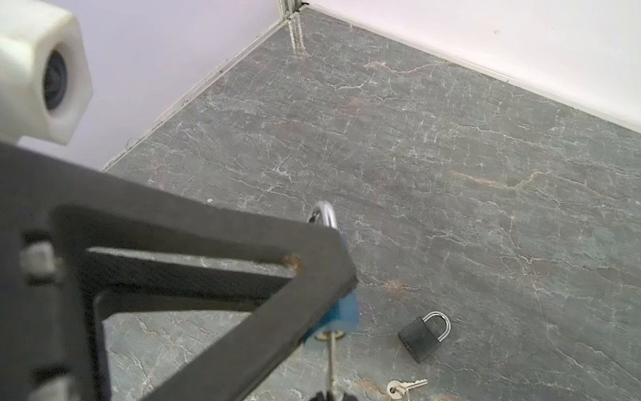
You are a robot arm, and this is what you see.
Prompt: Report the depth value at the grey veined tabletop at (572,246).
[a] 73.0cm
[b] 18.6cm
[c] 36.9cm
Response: [c]

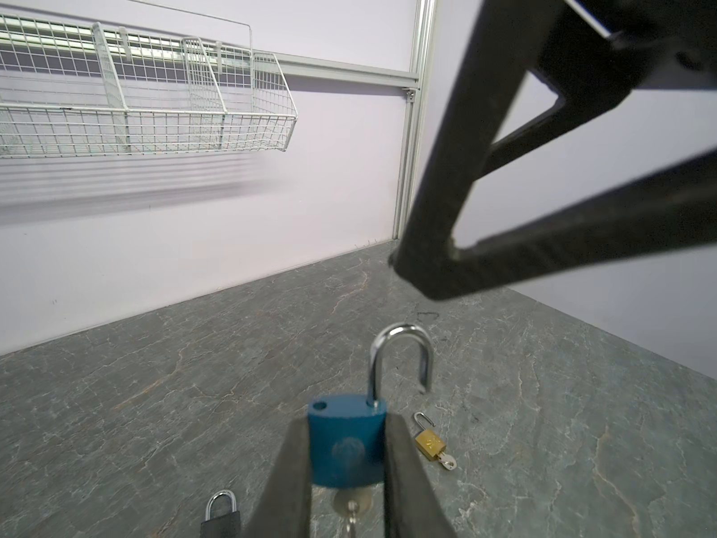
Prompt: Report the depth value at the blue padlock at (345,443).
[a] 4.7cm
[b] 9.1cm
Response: [b]

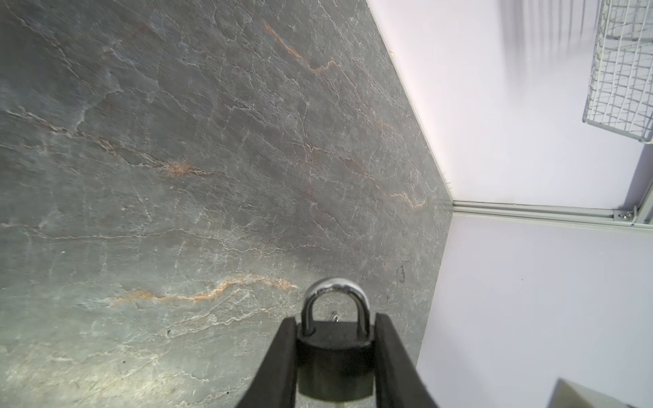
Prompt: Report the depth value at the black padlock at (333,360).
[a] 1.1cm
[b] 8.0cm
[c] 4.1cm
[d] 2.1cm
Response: [b]

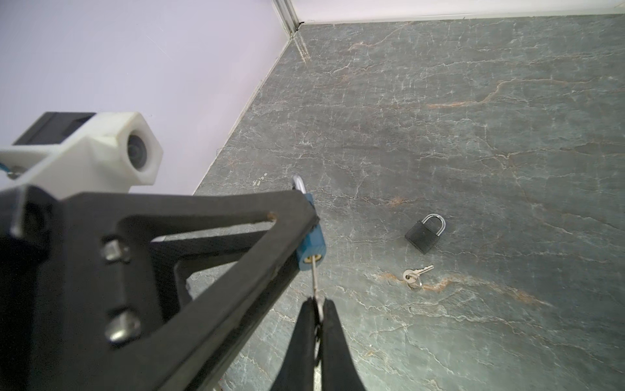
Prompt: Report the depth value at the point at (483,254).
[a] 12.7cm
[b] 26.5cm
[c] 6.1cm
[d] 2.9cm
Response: [b]

